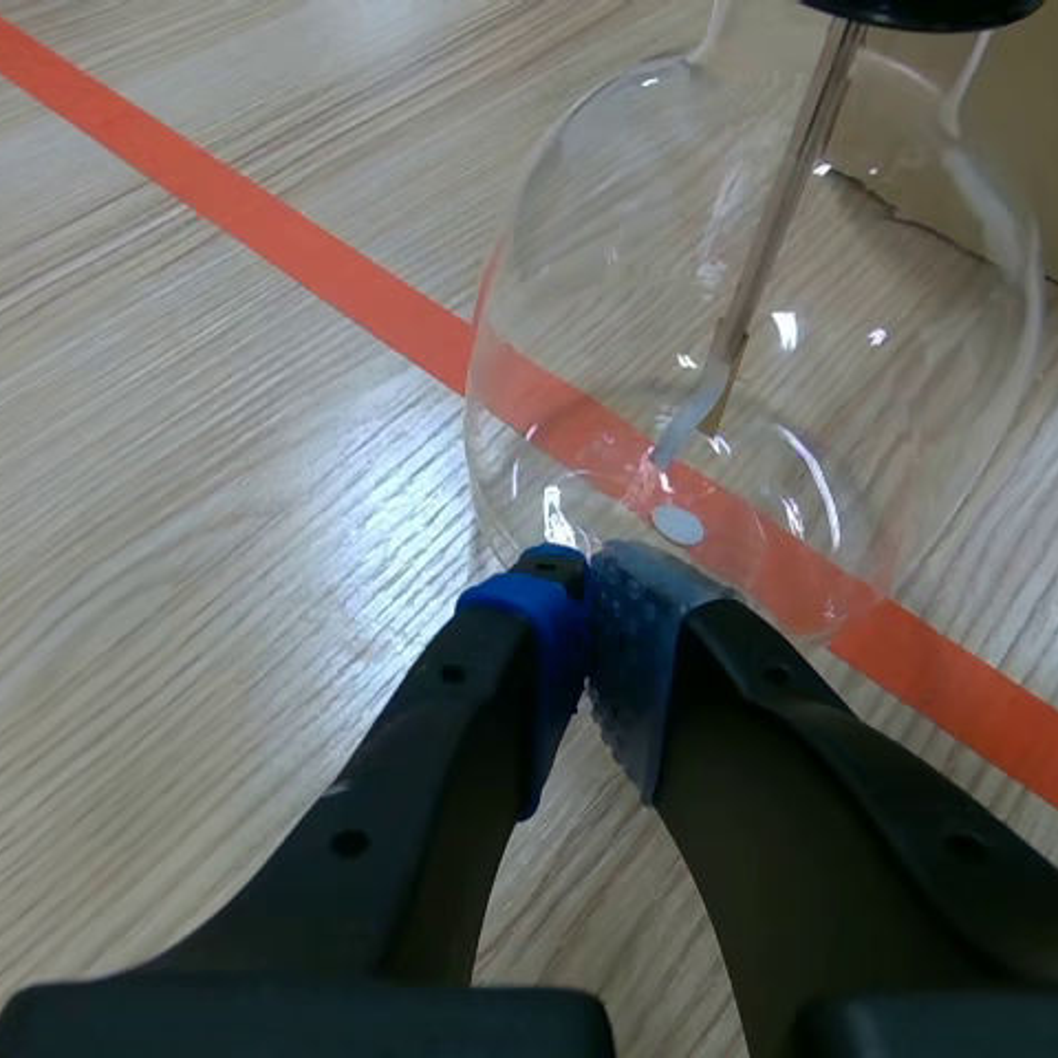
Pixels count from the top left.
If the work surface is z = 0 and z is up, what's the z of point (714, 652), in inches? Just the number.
2.9
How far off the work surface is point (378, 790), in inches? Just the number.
3.4
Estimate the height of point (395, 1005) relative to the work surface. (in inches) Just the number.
4.3
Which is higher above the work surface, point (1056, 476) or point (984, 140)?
point (984, 140)
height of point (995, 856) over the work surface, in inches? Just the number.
3.6
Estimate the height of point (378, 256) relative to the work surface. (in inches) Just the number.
0.0
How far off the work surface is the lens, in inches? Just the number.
6.3
